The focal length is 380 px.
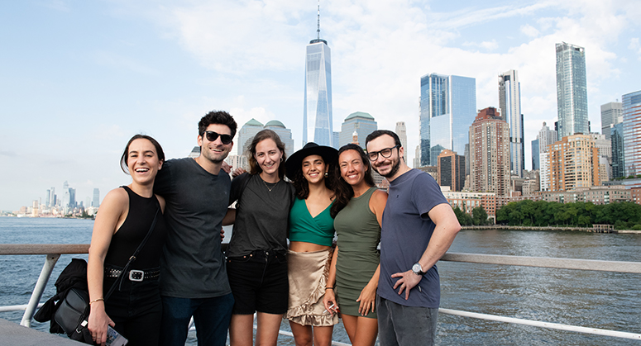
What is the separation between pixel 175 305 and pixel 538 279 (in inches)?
1348

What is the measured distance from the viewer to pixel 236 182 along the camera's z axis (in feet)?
10.1

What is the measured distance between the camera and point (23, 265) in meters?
32.4

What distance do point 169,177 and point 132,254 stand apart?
2.00ft

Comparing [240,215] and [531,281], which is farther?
[531,281]

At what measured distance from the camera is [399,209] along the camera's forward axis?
8.21ft

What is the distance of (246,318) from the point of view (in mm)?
2826

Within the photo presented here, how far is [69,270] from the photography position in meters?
2.07

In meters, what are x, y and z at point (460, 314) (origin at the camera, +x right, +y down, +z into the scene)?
(0.97, 0.98, 2.61)

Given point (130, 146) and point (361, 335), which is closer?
point (130, 146)

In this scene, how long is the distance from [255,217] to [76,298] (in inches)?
49.1

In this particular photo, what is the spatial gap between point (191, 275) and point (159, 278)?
0.22m

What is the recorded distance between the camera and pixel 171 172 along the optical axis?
265cm

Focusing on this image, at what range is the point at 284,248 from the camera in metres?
2.94

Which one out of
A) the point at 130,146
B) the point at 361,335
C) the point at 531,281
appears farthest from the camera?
the point at 531,281

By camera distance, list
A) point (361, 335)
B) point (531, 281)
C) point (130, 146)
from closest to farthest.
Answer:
point (130, 146) → point (361, 335) → point (531, 281)

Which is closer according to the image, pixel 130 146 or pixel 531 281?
pixel 130 146

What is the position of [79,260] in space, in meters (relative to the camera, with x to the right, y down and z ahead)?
(-1.33, 0.48, 2.08)

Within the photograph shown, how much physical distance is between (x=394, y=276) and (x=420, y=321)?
0.31 meters

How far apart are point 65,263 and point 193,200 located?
3899 centimetres

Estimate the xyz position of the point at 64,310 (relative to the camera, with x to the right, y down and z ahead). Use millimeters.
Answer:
(-1333, 721, 1966)

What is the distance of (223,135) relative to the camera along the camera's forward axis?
2791 millimetres

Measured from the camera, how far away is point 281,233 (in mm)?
2926
